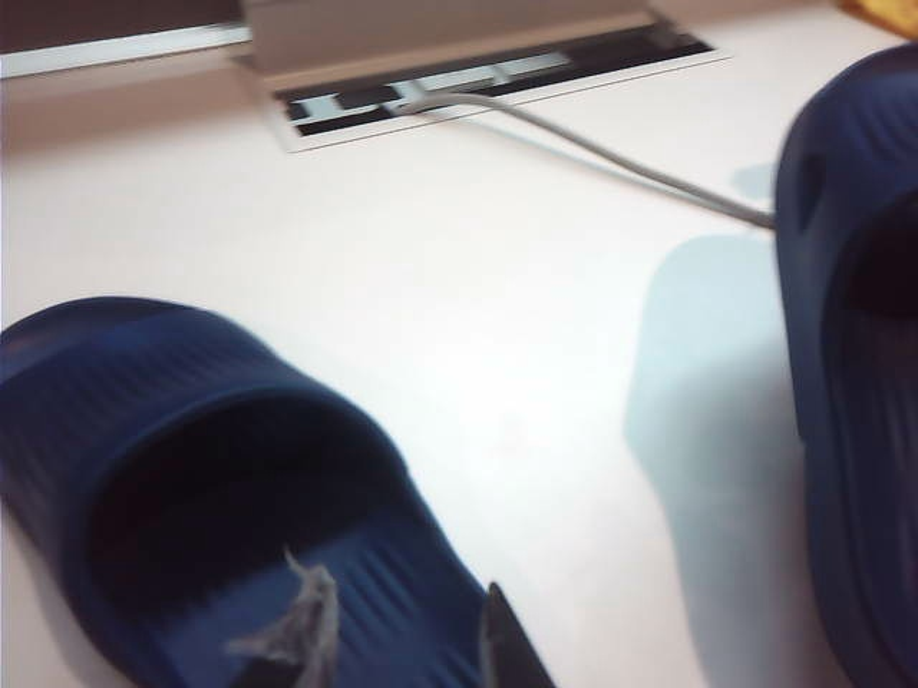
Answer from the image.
Straight-line range from the fingertips to the slipper near (846,201): 19 cm.
